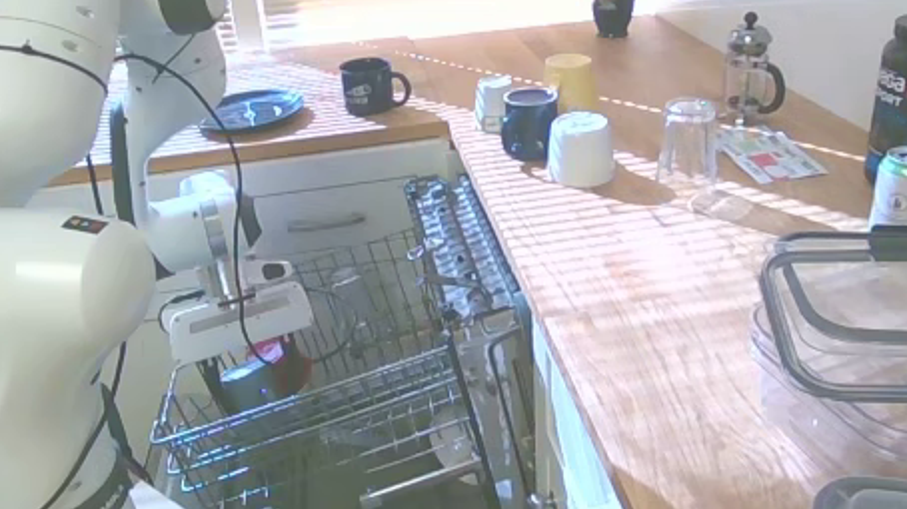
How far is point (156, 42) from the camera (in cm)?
84.5
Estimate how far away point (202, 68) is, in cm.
88.6
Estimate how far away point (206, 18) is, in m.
0.76
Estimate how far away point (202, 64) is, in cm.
88.4
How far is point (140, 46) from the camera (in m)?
0.85
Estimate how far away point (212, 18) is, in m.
0.76
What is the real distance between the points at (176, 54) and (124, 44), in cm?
6.2
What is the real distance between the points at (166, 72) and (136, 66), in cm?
3.5
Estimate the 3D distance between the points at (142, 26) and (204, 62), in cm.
13.3
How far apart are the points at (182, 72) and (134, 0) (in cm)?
15.2
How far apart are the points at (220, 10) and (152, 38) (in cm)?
12.1
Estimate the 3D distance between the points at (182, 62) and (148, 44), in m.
0.04
